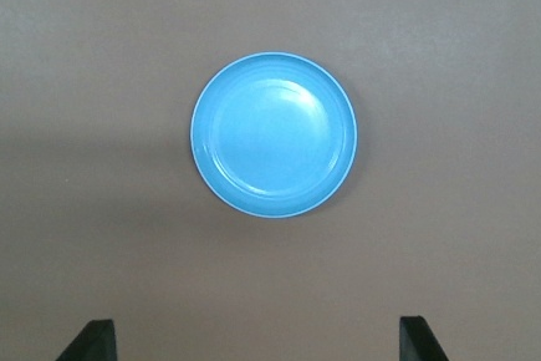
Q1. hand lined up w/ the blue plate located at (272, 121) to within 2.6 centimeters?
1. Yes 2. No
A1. 2

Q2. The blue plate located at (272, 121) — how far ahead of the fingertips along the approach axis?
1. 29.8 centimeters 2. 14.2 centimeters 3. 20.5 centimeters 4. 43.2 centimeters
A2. 4

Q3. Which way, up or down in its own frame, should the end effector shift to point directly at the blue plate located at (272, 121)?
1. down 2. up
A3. 2

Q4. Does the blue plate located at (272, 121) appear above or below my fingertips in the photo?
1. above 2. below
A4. 1

